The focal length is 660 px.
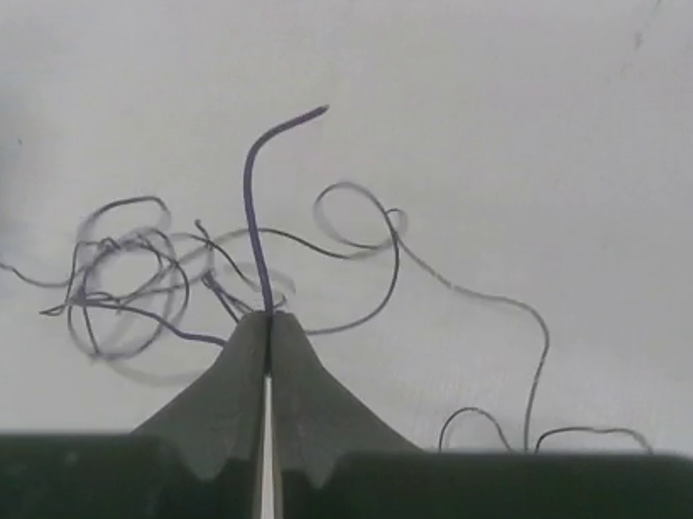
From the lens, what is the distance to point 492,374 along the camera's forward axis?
1.483ft

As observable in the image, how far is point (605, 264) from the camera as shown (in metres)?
0.457

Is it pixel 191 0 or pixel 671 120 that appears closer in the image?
pixel 671 120

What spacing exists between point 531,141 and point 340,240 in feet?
0.508

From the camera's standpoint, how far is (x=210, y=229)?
1.756 ft

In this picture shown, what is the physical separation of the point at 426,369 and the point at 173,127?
0.304 m

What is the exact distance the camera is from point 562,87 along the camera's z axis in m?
0.502

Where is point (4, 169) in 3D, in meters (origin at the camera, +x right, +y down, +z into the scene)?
(-0.330, -0.088, 0.609)

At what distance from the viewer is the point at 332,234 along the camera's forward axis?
1.668 ft

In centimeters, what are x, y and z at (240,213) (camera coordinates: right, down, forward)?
(-8.5, -3.8, 53.2)

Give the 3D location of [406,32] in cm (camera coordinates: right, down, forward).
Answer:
(4.8, -18.6, 54.8)

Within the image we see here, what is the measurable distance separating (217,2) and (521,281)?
0.377 m

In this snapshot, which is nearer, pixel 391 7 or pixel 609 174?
pixel 609 174

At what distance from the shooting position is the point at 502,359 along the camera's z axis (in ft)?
1.487

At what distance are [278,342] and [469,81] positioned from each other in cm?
44.1

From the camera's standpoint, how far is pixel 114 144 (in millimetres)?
585

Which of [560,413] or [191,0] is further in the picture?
[191,0]

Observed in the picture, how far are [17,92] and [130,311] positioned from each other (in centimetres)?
28.4

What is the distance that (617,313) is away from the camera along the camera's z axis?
1.465 ft

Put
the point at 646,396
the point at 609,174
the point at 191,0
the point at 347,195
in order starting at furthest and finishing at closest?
the point at 191,0
the point at 347,195
the point at 609,174
the point at 646,396

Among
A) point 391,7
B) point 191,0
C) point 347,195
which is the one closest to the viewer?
point 347,195

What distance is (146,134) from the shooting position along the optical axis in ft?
1.904

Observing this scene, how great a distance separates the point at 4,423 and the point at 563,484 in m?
0.587
